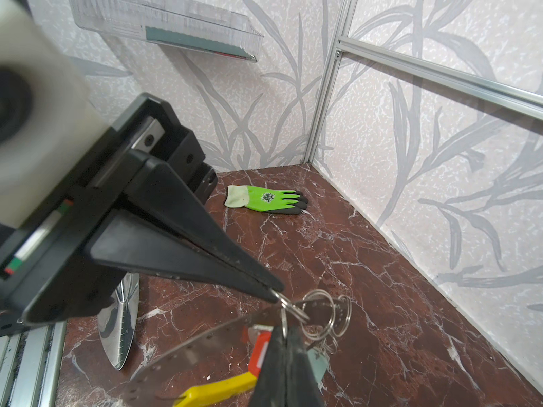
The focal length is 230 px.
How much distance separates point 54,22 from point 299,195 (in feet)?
2.12

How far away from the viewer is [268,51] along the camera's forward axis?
674mm

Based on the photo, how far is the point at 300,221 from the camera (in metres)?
0.64

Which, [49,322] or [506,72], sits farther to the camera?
[506,72]

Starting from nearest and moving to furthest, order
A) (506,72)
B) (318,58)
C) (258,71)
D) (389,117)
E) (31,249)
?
(31,249) → (506,72) → (389,117) → (258,71) → (318,58)

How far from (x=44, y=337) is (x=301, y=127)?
82.2cm

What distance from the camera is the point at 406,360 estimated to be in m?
0.40

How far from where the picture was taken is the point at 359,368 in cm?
37.9

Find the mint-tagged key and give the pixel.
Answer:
(317, 363)

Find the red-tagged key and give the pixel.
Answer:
(260, 352)

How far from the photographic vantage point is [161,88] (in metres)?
0.62

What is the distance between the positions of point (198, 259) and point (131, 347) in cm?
36.9

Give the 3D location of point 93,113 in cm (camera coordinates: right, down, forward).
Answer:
(-7.3, -3.5, 9.8)

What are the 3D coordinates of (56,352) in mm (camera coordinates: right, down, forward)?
(-308, 201, 343)

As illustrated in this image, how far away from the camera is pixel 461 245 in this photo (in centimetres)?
50.7

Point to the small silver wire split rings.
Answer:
(321, 314)

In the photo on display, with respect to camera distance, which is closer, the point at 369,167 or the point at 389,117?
the point at 389,117

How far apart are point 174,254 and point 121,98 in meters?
0.67

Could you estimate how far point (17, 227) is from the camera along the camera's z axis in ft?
0.31

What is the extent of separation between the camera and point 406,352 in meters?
0.41
